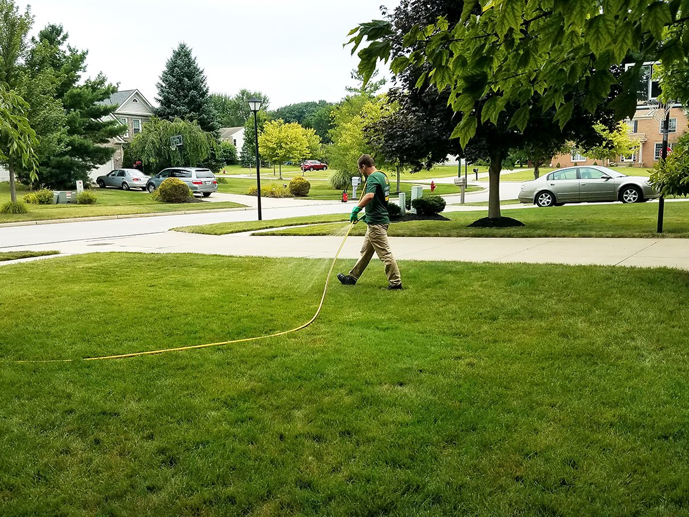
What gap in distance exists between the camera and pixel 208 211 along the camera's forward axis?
92.9 feet

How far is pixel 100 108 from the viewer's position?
4021cm

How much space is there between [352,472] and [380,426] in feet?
1.86

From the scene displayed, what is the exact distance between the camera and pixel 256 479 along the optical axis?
3.13m

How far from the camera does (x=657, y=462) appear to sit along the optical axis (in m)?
3.22

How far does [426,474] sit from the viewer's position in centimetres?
315

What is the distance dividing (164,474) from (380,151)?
13.3 metres

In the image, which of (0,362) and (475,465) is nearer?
(475,465)

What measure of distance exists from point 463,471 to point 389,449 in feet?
1.49

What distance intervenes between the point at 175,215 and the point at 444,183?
32126 mm

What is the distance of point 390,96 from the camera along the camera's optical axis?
1556cm

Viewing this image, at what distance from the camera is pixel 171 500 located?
9.69 feet

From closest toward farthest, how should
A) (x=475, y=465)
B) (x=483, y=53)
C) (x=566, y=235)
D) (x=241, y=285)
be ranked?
(x=483, y=53), (x=475, y=465), (x=241, y=285), (x=566, y=235)

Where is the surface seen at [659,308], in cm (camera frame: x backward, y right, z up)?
(-623, 322, -51)

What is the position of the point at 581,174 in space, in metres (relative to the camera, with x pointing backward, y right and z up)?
(-23.34, 9.07, 3.23)

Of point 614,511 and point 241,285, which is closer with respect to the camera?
point 614,511

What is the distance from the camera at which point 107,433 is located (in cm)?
368

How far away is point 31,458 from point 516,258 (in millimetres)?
8070

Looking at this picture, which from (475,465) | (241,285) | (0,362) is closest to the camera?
(475,465)

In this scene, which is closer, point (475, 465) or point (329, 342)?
point (475, 465)

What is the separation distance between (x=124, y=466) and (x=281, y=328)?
2.92 meters

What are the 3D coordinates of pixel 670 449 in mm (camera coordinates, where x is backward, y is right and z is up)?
(-3373, 1799, -1052)

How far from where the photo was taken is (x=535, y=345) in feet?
17.2
